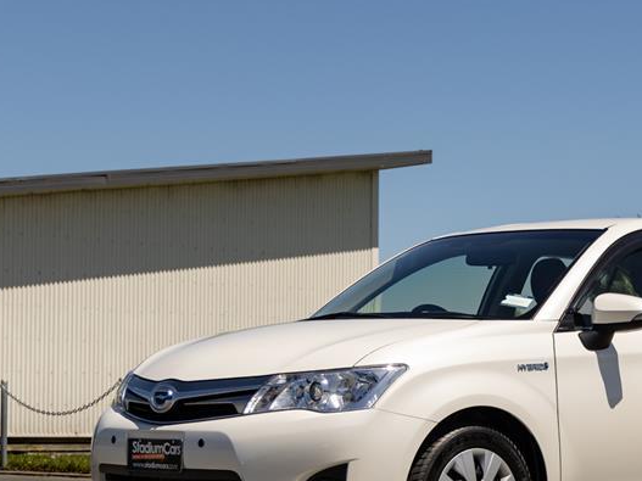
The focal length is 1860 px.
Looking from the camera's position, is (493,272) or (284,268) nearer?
(493,272)

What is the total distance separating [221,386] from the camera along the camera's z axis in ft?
26.6

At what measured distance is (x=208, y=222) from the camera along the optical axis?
3229 cm

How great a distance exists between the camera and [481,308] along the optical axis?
8837mm

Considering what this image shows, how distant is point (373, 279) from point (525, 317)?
1.29m

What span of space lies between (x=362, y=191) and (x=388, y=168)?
0.68m

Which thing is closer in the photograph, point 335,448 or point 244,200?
point 335,448

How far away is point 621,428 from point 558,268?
0.84 m

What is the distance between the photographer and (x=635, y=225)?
30.3 ft

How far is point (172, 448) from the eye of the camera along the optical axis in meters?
8.18

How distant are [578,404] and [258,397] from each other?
1.55m

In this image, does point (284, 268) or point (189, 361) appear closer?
point (189, 361)

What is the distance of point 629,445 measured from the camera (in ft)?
28.5

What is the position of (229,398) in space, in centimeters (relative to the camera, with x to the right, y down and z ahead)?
(-39, 68, 808)

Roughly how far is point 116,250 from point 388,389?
23.9m

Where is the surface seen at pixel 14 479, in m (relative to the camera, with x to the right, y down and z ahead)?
(-2.94, 2.30, 18.09)

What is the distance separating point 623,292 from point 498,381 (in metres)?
1.09

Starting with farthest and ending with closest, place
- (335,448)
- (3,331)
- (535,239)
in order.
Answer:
(3,331) > (535,239) > (335,448)

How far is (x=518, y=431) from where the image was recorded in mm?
8357

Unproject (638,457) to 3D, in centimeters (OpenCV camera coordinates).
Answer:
(151, 103, 872)

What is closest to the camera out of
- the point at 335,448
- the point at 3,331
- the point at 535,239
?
the point at 335,448

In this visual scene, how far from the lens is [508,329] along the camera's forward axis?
8440 mm

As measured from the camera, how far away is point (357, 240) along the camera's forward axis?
3312 centimetres
